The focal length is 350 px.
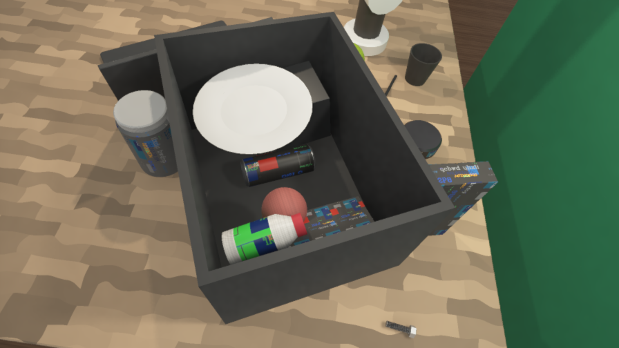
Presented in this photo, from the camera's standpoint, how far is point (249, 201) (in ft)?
2.08

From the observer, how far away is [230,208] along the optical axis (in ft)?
2.05

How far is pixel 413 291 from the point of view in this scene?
0.57 meters

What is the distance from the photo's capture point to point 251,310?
1.648 feet

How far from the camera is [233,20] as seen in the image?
922mm

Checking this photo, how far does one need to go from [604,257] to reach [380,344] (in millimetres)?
494

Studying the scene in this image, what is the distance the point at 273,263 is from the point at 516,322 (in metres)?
0.84

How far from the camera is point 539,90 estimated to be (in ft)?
3.10

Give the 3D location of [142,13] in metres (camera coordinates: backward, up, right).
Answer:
(-0.906, 0.421, -0.437)

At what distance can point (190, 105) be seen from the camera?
658 millimetres

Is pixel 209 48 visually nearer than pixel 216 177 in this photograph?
Yes

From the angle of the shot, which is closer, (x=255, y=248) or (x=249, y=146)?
(x=255, y=248)

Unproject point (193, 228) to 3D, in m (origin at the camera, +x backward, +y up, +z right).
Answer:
(-0.370, -0.059, -0.125)

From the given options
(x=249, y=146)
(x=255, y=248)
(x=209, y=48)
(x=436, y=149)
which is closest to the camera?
(x=255, y=248)

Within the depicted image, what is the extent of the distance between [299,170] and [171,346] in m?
0.34

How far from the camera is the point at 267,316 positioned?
53.5 cm

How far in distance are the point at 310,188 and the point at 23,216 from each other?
1.625ft
